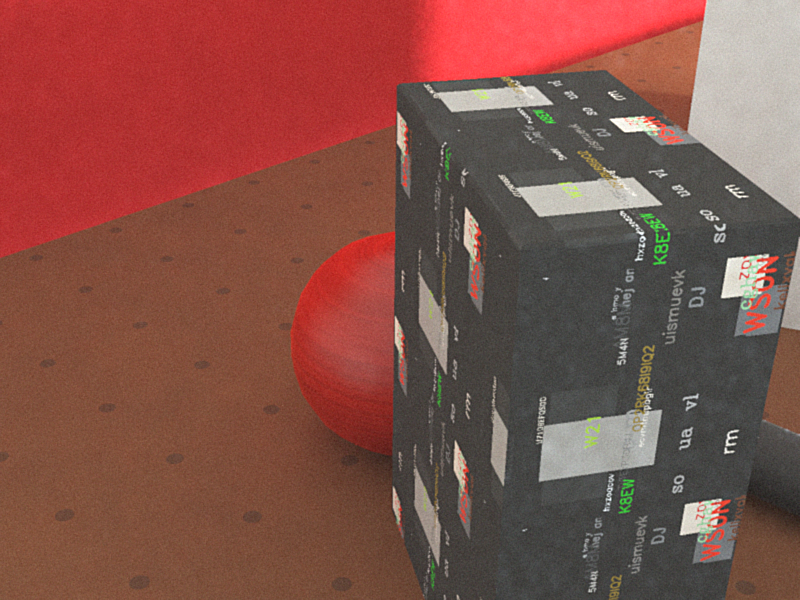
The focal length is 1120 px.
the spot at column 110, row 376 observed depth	17 in
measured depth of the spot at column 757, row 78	17 in
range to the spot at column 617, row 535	10 in
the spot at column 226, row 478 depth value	15 in
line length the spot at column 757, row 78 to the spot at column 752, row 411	9 in
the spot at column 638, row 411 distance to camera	10 in
